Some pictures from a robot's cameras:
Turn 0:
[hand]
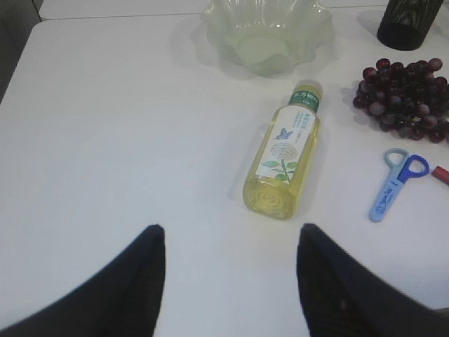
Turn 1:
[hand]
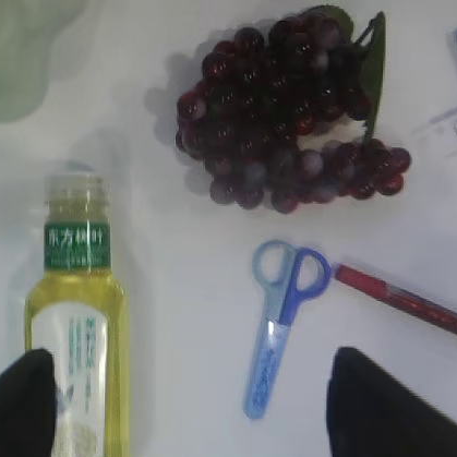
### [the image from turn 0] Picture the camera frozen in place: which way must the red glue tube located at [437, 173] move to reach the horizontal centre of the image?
left

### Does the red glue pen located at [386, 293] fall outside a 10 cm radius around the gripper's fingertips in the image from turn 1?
yes

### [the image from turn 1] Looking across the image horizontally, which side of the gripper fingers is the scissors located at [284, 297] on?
right

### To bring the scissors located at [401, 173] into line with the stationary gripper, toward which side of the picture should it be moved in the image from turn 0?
left

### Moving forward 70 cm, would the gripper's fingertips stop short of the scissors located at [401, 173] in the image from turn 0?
no

